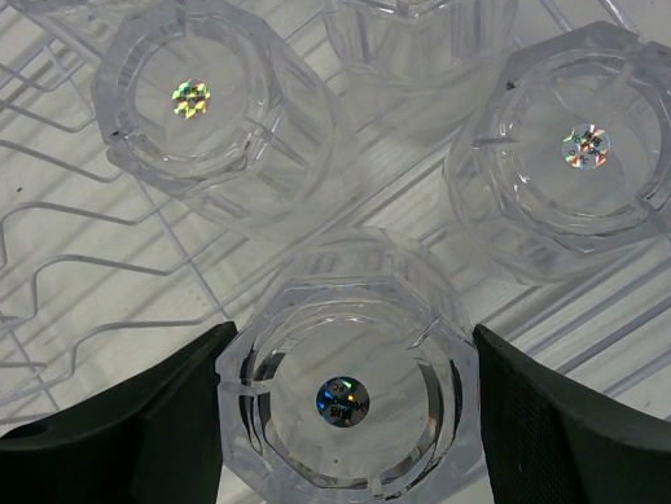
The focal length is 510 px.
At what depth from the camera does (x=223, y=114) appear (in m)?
0.16

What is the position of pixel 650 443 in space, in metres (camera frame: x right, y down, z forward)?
(0.038, 0.023, 0.058)

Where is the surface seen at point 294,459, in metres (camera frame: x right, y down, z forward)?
(-0.010, 0.051, 0.123)

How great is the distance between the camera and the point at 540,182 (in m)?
0.14

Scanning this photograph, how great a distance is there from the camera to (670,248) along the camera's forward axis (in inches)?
9.23

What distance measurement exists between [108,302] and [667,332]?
29.5cm

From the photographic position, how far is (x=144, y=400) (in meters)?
0.09

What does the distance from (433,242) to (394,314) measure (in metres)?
0.14

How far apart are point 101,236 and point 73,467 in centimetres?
25.8

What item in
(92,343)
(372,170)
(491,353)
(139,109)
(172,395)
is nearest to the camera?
(172,395)

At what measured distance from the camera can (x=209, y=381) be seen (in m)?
0.12

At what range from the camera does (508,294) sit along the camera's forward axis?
25.0cm

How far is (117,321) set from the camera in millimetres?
293

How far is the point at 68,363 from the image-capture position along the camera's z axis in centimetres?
30.0

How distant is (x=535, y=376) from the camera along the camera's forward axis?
9.9 cm

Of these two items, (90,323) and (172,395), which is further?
(90,323)

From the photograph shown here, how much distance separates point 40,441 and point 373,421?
7.9 cm

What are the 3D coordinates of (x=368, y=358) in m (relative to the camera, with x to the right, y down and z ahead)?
(0.008, 0.026, 0.124)

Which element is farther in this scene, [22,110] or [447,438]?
[22,110]

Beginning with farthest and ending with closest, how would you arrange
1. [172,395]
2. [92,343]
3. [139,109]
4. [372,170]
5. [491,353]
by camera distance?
[92,343] > [372,170] > [139,109] > [491,353] > [172,395]

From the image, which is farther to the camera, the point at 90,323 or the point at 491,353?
the point at 90,323

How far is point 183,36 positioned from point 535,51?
11.0 centimetres

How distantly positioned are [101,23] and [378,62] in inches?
4.03
